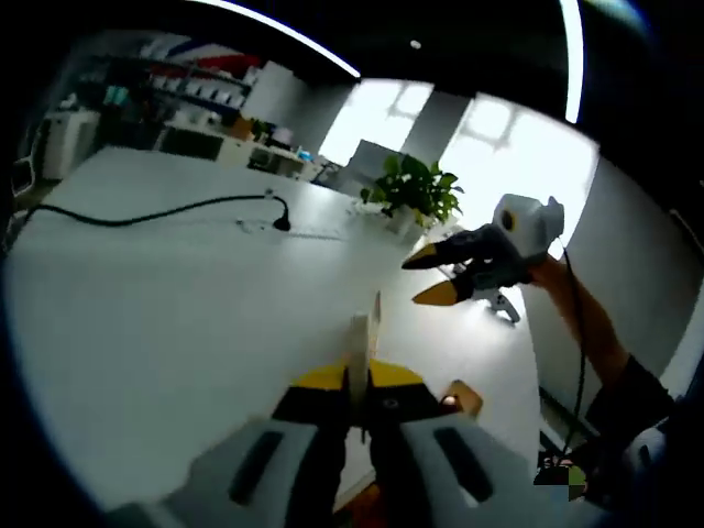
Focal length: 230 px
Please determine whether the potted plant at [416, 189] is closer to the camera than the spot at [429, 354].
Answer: No
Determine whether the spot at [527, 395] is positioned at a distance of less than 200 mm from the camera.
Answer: No
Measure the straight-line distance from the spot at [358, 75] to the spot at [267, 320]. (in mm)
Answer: 4375 mm
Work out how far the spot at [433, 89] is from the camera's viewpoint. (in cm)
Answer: 239 cm
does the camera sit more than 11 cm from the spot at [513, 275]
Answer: Yes
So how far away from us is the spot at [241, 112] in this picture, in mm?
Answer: 3303 mm
